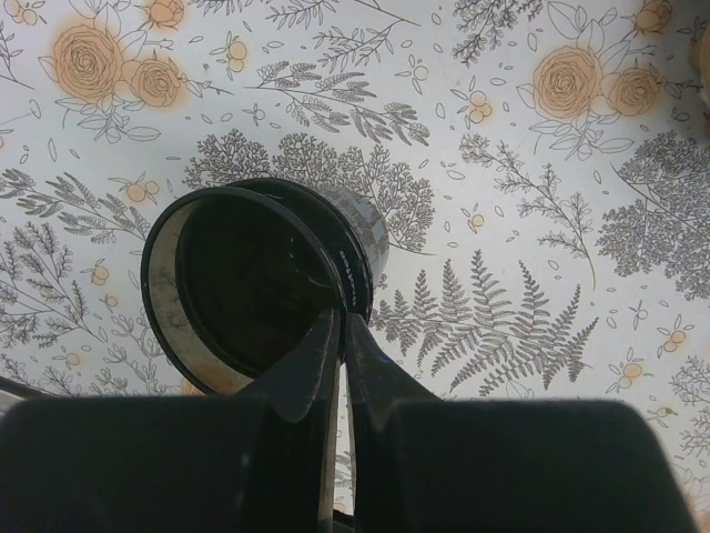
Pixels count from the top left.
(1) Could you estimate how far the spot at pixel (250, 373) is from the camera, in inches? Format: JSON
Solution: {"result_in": 7.3}
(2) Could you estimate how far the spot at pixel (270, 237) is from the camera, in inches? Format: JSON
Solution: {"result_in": 8.8}
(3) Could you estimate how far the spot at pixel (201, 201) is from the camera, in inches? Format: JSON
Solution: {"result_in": 6.6}
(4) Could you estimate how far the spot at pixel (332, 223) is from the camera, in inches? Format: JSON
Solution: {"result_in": 6.9}
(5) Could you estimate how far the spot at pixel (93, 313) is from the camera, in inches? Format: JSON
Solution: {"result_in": 11.6}
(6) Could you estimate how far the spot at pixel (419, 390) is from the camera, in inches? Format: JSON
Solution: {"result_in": 3.2}
